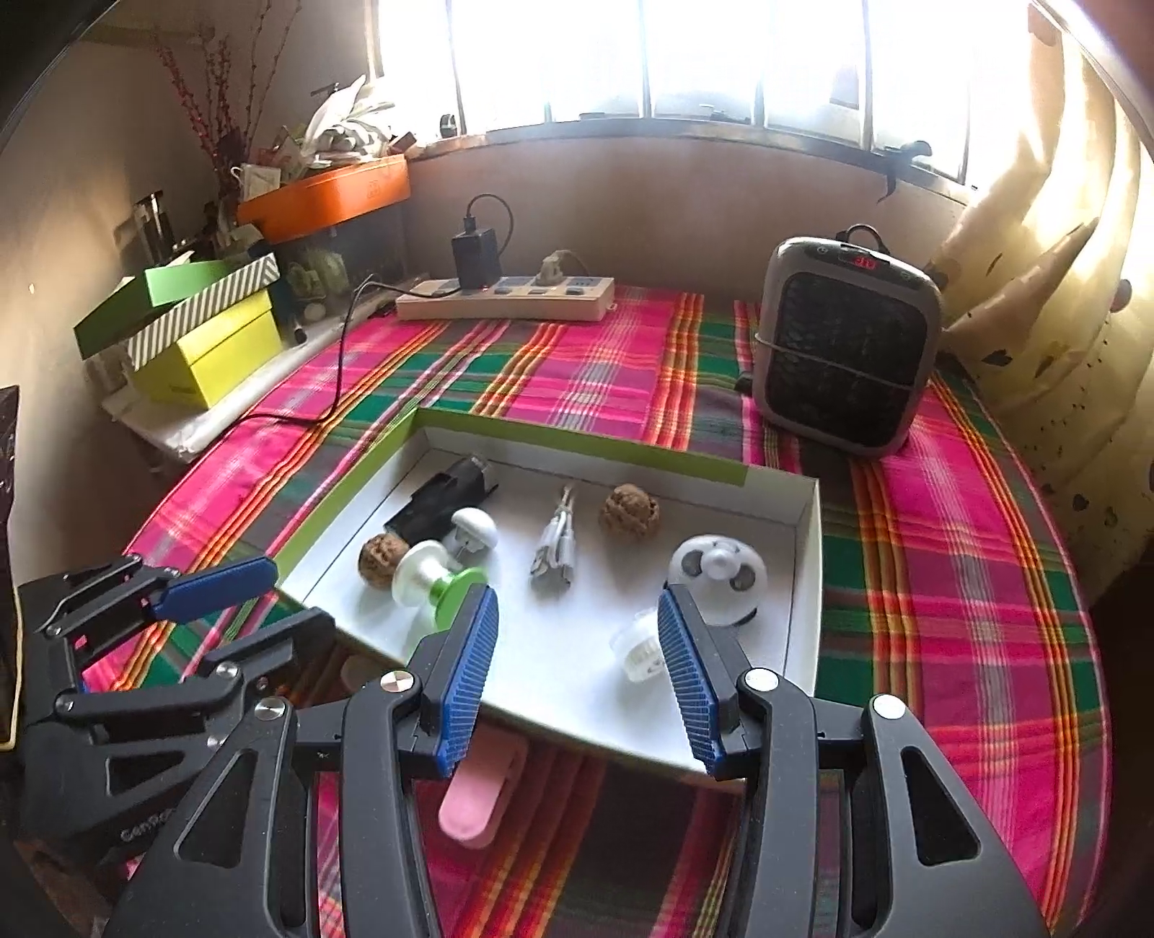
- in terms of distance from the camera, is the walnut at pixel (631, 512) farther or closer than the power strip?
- closer
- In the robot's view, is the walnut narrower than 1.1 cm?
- no
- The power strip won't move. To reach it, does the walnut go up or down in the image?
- up
